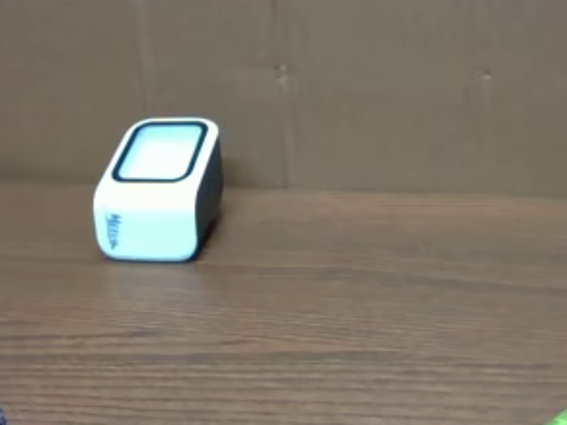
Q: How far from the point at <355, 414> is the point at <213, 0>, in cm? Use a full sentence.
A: The distance of the point at <213, 0> from the point at <355, 414> is about 41.9 cm.
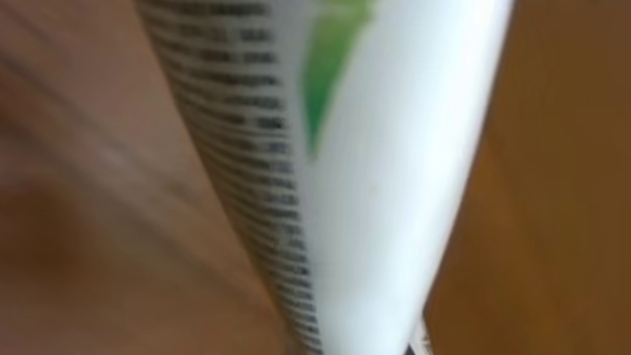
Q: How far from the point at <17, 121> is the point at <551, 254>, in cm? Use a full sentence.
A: The distance of the point at <551, 254> from the point at <17, 121> is about 52.0 cm.
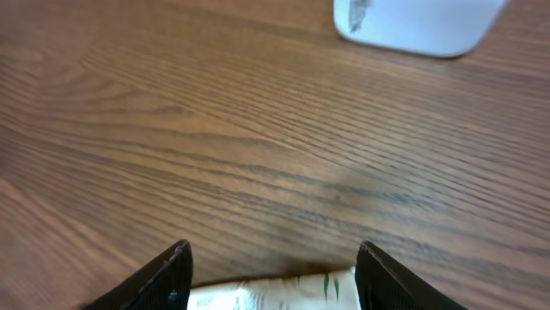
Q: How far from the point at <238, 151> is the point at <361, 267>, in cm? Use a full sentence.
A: The distance of the point at <361, 267> from the point at <238, 151> is about 13.1 cm.
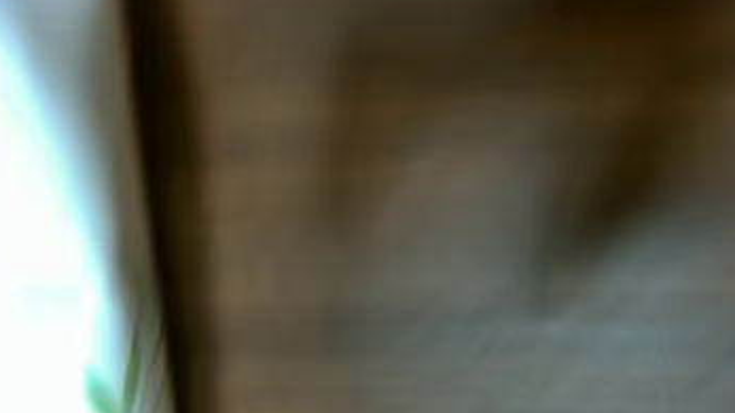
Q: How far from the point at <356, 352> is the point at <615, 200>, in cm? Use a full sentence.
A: The distance of the point at <615, 200> from the point at <356, 352> is about 5.5 cm.
